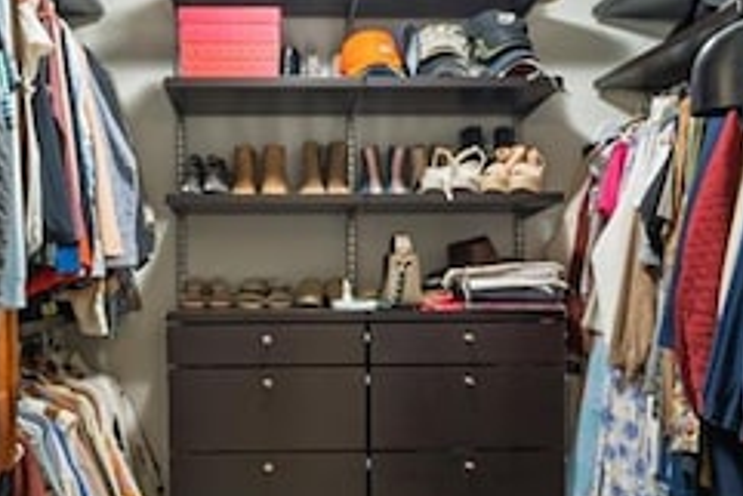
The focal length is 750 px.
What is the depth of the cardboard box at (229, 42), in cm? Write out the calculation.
Edge pixels: (176, 41), (283, 42)
Physical size ≈ 32.2 cm
Size in the image = √((283 - 176)² + (42 - 41)²) = 107 px
Distance from the camera = focal length × physical size / size in the image = 750 × 32.2 / 107 = 225.7 cm
